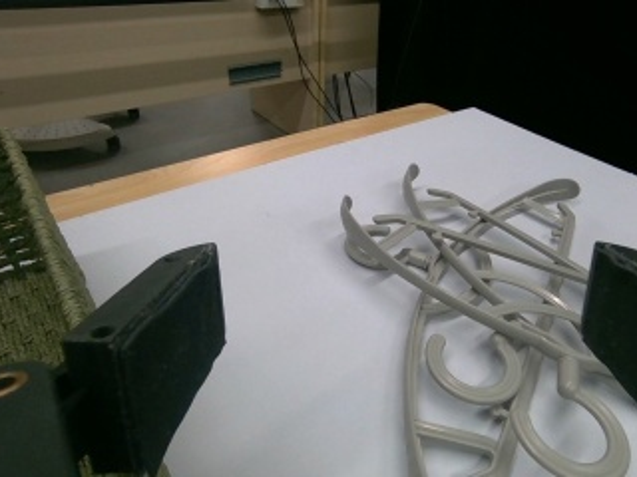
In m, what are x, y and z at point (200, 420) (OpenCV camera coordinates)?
(-0.069, 0.107, 0.260)

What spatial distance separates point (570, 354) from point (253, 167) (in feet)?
1.234

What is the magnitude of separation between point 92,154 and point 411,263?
1.705 m

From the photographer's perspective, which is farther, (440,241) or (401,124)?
(401,124)

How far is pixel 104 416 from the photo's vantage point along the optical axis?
0.215 feet

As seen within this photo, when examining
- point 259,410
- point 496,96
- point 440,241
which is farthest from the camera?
point 496,96

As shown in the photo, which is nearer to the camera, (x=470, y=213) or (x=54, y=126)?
(x=470, y=213)

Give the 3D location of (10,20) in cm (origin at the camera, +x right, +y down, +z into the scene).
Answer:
(-75.0, -53.6, 112.3)

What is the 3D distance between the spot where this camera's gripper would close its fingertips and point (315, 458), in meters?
0.177

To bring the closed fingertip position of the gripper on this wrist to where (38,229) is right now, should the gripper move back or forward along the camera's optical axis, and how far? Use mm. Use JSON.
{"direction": "forward", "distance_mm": 106}

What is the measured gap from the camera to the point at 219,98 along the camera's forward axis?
2.284 metres

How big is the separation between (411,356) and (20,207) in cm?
30.2

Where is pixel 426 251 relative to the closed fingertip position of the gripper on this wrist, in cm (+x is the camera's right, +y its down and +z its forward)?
(8.1, 0.6, 28.2)

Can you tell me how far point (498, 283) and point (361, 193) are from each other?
180mm

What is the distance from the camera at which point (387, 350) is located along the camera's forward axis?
30.3 cm

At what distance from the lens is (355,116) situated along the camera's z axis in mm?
1924

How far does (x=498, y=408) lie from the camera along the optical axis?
0.260 meters

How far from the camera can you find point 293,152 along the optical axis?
0.579 m

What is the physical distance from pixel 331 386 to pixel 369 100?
1.882 meters

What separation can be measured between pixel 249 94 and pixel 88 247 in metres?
1.882

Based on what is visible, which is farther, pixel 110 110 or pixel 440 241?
pixel 110 110

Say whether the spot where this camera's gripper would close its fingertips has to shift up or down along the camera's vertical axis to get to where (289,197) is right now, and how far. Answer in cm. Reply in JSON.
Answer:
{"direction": "up", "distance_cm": 5.0}

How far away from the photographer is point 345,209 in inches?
15.89

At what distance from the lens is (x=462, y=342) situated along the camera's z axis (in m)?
0.308

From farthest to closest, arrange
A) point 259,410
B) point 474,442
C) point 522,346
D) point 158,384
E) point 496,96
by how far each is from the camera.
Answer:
point 496,96 → point 522,346 → point 259,410 → point 474,442 → point 158,384

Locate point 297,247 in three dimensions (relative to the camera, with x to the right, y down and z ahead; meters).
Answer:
(-0.018, 0.008, 0.396)

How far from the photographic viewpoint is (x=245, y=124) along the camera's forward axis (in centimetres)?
202.4
